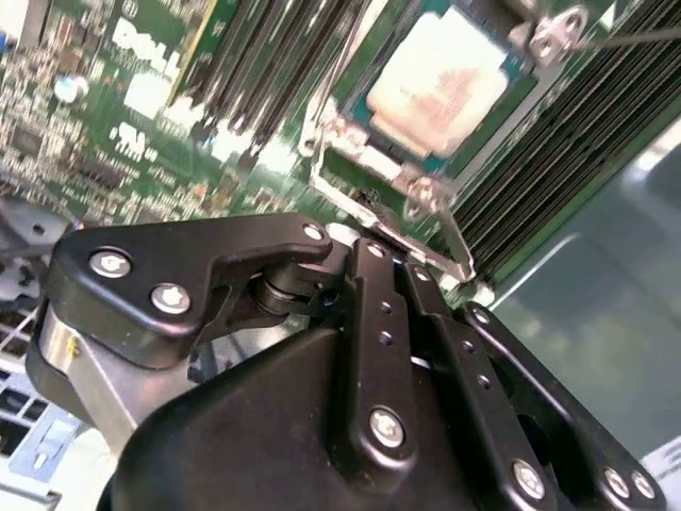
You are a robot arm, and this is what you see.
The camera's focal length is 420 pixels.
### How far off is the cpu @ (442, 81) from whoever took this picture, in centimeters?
16.0 centimeters.

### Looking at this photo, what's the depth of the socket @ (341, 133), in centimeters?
17.3 centimeters.

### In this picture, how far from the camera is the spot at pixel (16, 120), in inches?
6.9 inches.

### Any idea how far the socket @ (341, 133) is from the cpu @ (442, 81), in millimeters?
44 millimeters.

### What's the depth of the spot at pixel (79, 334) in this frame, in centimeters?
7.1 centimeters.

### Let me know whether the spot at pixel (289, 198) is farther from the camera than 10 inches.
No.

